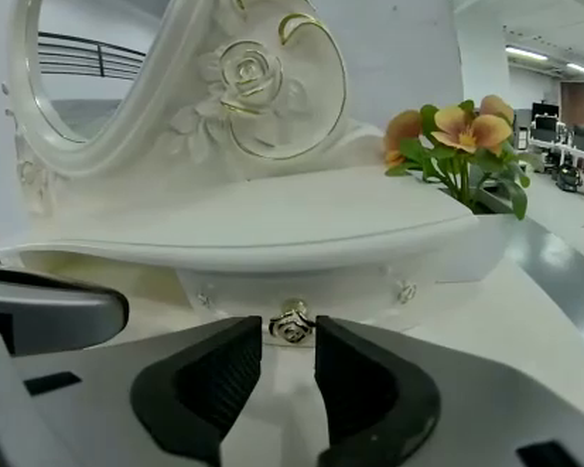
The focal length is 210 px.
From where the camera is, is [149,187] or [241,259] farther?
[149,187]

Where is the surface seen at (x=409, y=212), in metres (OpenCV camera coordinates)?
(0.055, -0.009, 0.093)

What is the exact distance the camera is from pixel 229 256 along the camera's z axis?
88mm

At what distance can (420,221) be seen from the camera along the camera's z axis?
0.276ft

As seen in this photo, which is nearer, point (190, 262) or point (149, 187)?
point (190, 262)

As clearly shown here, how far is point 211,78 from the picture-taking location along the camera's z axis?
16.2 centimetres

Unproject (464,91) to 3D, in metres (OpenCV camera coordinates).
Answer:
(0.194, -0.152, 0.168)

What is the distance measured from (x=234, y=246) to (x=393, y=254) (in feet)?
0.214

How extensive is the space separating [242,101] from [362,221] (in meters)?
0.139

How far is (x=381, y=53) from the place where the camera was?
0.158m

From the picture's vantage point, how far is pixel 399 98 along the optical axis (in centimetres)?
17.7

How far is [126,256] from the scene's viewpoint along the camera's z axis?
0.356 ft

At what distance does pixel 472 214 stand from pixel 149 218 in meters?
0.204

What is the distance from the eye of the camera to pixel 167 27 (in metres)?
0.129

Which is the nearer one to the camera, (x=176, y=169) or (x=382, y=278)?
(x=382, y=278)

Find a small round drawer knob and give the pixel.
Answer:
(290, 326)

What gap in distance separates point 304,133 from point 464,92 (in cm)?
19.4

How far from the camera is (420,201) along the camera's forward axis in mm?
102
